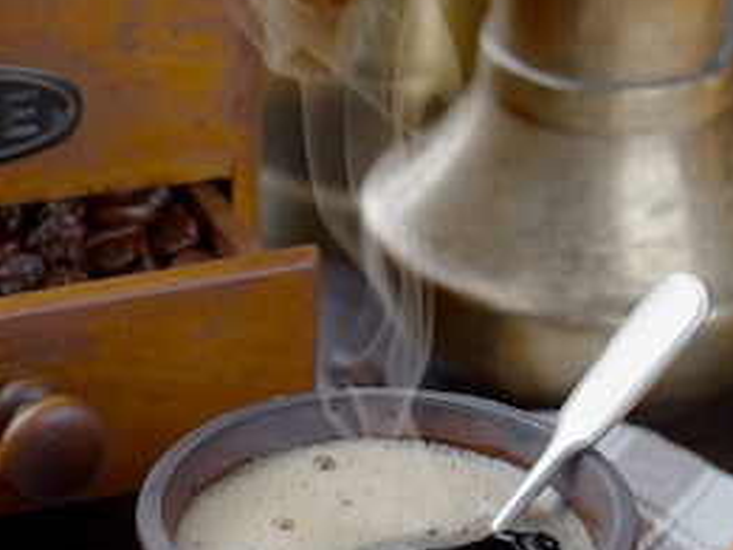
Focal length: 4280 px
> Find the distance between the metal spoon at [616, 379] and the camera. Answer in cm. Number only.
78.1
